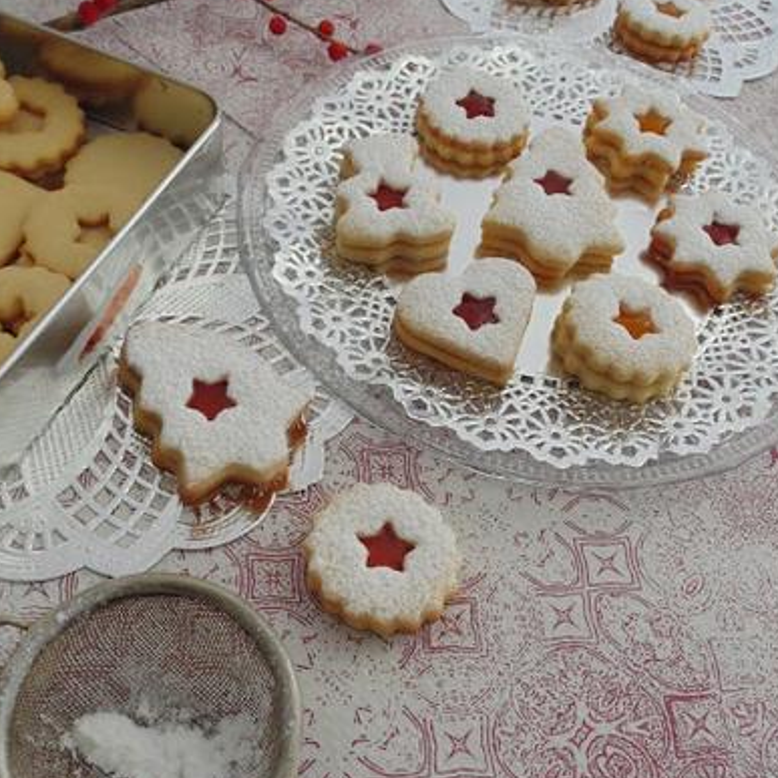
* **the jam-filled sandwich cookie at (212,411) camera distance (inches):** 23
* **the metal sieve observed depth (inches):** 21
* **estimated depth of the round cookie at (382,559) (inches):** 22
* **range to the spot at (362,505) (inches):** 23
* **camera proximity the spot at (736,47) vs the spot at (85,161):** spot at (85,161)
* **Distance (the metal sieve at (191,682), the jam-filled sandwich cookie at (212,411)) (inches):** 4
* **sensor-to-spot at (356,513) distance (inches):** 23
